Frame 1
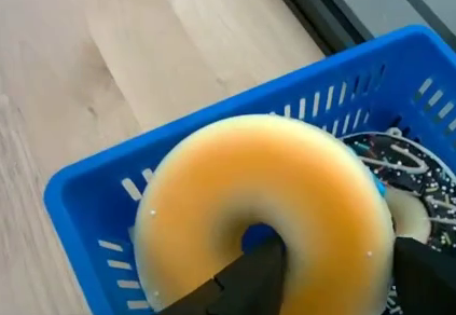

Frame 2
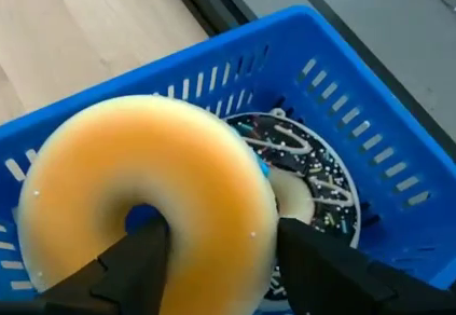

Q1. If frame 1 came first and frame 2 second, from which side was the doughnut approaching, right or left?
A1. right

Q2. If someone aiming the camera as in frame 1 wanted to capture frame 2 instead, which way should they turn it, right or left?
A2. right

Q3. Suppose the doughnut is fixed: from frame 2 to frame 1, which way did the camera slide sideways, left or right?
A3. left

